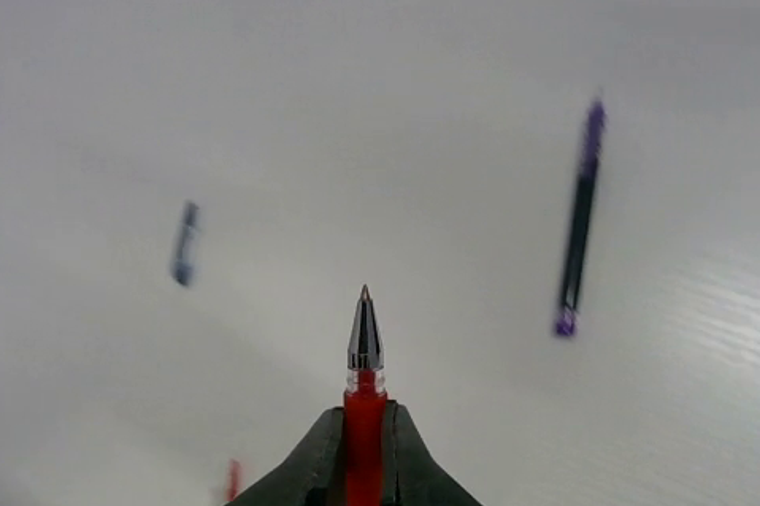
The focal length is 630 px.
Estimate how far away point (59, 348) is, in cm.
39.9
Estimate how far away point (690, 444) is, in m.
0.266
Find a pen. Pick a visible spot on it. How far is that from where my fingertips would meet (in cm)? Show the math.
Where the fingertips would meet: at (366, 422), depth ≈ 14.9 cm
Pen: at (567, 311), depth ≈ 28.7 cm
Forward = object depth − fingertip depth = 28.7 − 14.9 = 13.8 cm
Right of the fingertips ≈ 8.7 cm
Down from the fingertips ≈ -3.3 cm
Straight-line distance = √(forward² + right² + down²) = √(13.8² + 8.7² + (-3.3)²) = 16.6 cm
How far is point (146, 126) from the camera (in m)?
0.400
